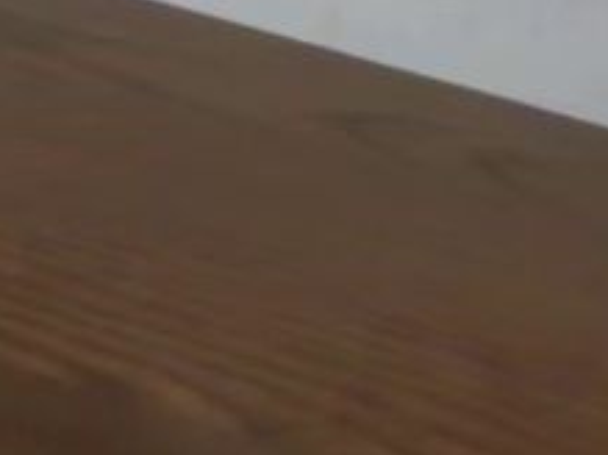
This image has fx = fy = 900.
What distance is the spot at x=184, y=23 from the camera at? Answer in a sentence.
It's roughly 23.5 inches from the lens.
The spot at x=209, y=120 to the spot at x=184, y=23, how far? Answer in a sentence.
They're about 5.2 inches apart.
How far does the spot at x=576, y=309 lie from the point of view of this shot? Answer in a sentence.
I'd say 16.6 inches.
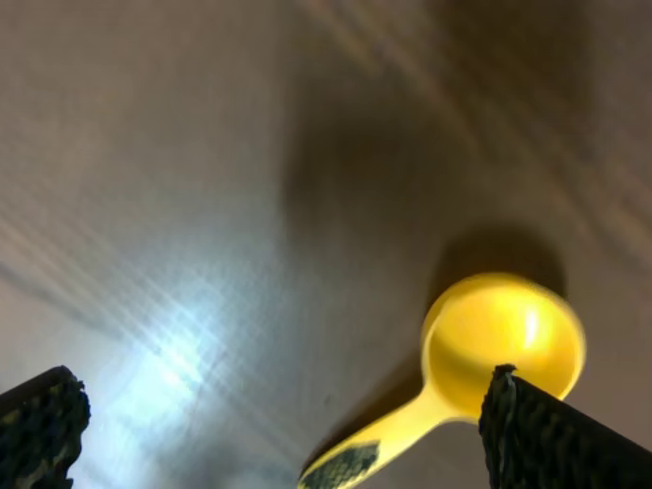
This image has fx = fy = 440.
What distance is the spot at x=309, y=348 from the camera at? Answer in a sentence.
It's roughly 8.8 inches from the lens.
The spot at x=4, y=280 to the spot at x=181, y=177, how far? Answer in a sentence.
They're about 4.2 inches apart.
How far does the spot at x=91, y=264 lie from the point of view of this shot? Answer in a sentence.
I'd say 8.4 inches.
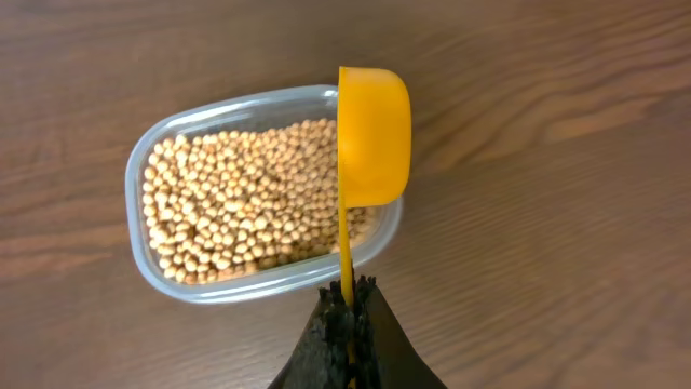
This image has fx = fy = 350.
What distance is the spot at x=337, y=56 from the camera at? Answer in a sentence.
It's roughly 12.5 inches from the lens.
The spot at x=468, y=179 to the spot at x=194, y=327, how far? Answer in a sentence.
They're about 9.6 inches apart.
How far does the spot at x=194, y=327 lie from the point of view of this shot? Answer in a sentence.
I'd say 10.1 inches.
